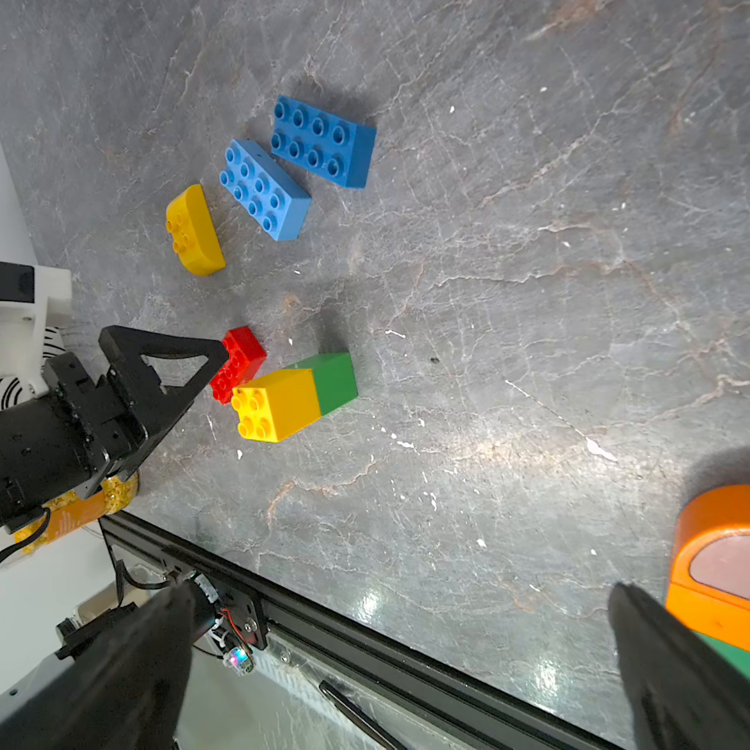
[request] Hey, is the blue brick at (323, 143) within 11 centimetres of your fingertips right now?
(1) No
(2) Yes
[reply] (1)
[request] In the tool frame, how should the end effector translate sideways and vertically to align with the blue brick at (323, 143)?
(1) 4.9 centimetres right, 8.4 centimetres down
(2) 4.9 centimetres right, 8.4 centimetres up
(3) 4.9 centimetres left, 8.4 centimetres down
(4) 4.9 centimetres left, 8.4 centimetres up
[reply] (4)
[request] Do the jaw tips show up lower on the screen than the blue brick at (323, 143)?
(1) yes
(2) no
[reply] (1)
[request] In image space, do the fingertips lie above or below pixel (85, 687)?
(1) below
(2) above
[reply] (2)
